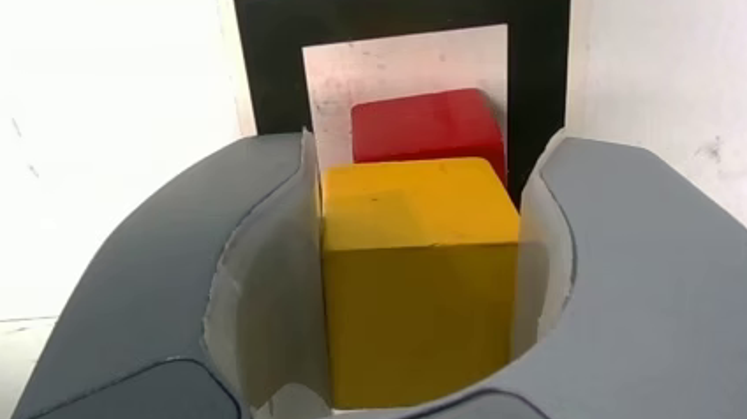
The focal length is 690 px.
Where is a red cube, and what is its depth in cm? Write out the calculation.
Pixel: (428, 127)
Opposite edges: (353, 136), (502, 136)
Size in the image = 502 - 353 = 149 px
True size ~ 4.1 cm
Distance from the camera = focal length * true size / size in the image = 690 * 4.1 / 149 = 19.0 cm
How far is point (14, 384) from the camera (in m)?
0.28
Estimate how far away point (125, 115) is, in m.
0.22
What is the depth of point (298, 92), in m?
0.21
